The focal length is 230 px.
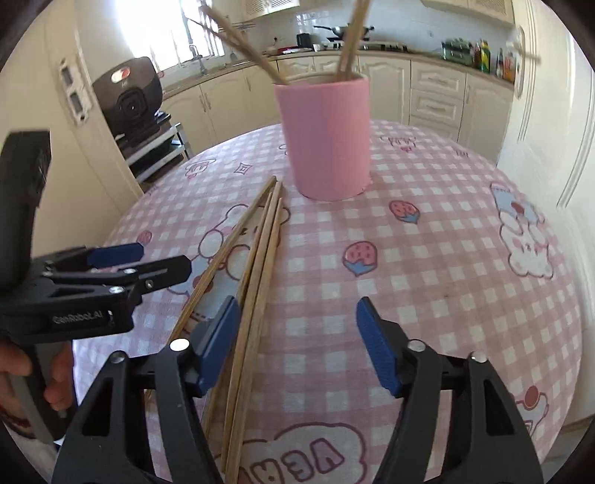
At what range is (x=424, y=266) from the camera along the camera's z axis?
14.9cm

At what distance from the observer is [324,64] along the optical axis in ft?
4.722

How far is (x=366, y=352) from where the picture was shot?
4.68 inches

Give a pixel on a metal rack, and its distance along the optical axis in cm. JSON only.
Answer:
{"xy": [156, 148], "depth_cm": 74.1}

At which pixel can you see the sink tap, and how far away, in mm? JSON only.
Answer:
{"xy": [196, 60], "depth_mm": 1491}

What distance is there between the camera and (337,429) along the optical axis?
91 mm

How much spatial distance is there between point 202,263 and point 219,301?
0.143 ft

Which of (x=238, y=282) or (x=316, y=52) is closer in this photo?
(x=238, y=282)

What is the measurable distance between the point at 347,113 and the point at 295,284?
0.130 metres

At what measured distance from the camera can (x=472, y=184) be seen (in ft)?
0.650

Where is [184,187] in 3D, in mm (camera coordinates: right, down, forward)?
(-151, -73, 278)

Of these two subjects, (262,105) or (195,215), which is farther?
(262,105)

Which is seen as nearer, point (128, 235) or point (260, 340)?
point (260, 340)

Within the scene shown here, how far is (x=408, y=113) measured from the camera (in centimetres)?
137.4

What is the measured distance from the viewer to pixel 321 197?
211 millimetres

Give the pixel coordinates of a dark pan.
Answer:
(338, 29)

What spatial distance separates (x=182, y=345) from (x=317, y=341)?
83 mm

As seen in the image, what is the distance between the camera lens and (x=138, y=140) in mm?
643

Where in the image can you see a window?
(174, 33)

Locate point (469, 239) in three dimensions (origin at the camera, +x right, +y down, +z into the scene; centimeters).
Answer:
(14.6, -0.2, 15.5)

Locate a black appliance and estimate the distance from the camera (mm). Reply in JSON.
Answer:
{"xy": [130, 100], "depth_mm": 521}

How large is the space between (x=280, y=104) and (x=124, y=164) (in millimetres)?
347
